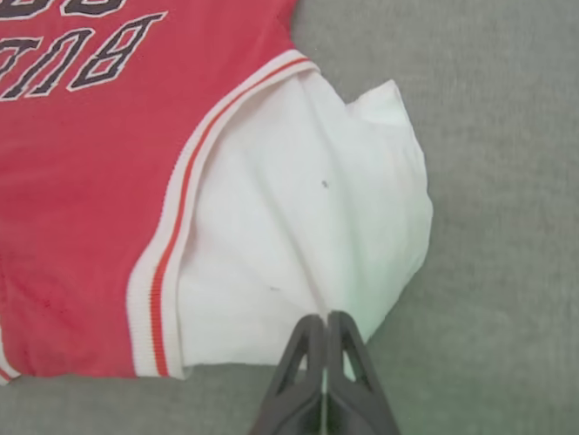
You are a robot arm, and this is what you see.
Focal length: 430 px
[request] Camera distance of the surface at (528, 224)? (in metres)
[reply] 0.168 m
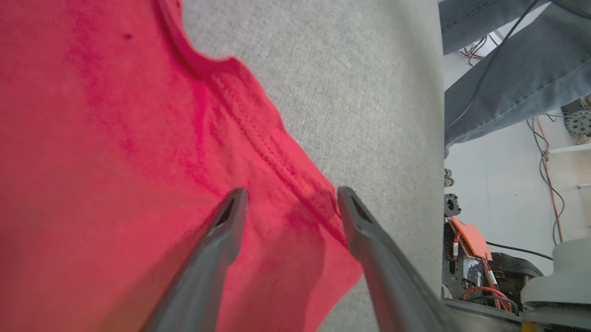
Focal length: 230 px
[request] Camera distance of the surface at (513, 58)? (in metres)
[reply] 0.418 m
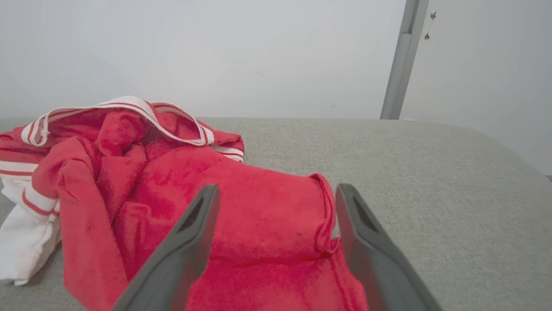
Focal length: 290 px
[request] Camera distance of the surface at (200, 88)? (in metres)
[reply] 0.529 m
